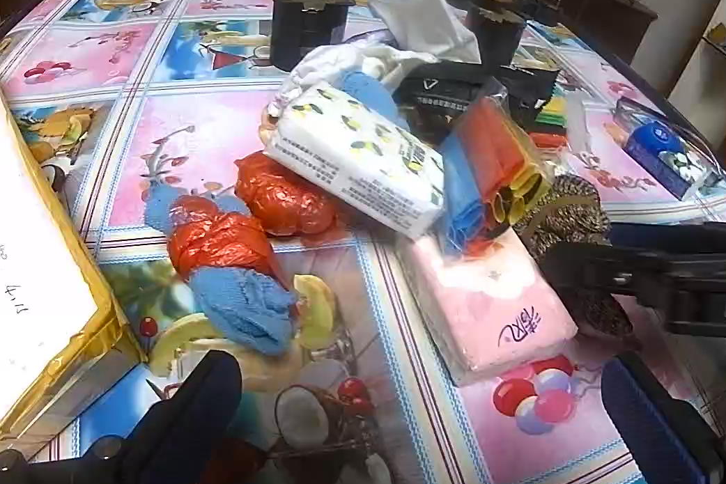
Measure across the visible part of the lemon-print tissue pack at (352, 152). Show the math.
Actual size ≈ 7.3 cm
Edges: (284, 111), (443, 206)
Size in the image = sqrt((443 - 284)^2 + (206 - 111)^2) = 185 px
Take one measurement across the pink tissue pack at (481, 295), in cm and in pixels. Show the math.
Actual size ≈ 5.4 cm
Edges: (426, 320), (538, 270)
Size in the image = sqrt((538 - 426)^2 + (320 - 270)^2) = 123 px
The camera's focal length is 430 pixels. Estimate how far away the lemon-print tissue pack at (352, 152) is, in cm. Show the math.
Distance = focal length * actual size / size in the image = 430 * 7.3 / 185 = 17.0 cm
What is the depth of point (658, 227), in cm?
21.3
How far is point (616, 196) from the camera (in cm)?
30.0
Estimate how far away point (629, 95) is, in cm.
46.0
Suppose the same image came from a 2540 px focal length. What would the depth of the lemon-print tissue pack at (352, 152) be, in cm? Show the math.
Distance = focal length * actual size / size in the image = 2540 * 7.3 / 185 = 100.2 cm
